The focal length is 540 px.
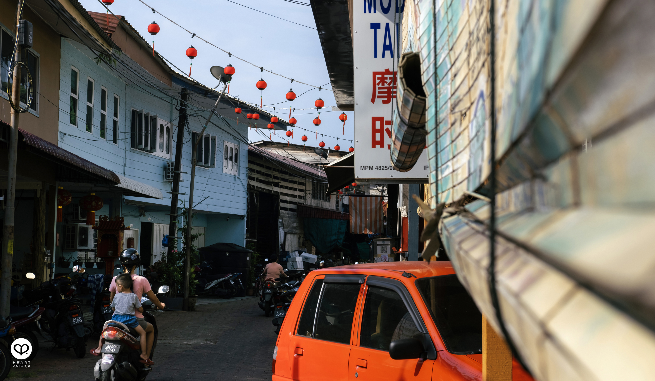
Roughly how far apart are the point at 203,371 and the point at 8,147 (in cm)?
447

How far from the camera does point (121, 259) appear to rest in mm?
7480

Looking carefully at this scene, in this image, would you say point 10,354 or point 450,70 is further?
point 10,354

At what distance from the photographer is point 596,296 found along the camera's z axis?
478 mm

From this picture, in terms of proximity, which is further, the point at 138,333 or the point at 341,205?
the point at 341,205

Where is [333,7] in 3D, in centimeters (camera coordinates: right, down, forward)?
(8, -276, 819)

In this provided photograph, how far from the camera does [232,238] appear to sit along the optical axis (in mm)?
25531

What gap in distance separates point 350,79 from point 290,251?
19.2m

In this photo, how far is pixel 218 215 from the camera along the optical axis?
25578 mm

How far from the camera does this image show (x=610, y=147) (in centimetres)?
50

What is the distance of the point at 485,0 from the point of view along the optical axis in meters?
1.30

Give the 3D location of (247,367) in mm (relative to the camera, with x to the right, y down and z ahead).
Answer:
(-1220, 2709, 8273)

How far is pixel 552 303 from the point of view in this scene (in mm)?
552

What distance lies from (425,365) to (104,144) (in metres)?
14.4

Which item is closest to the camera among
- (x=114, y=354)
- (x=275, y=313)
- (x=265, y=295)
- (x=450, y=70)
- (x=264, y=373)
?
(x=450, y=70)

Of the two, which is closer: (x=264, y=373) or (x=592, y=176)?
(x=592, y=176)

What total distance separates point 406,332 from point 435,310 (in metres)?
0.26

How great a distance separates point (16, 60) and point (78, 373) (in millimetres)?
4444

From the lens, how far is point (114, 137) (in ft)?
54.2

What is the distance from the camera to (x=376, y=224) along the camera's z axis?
20.0 m

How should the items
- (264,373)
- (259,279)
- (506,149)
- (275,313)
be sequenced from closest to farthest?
1. (506,149)
2. (264,373)
3. (275,313)
4. (259,279)

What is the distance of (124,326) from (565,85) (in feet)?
22.5

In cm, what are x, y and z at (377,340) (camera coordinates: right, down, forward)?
(37, 110, 395)
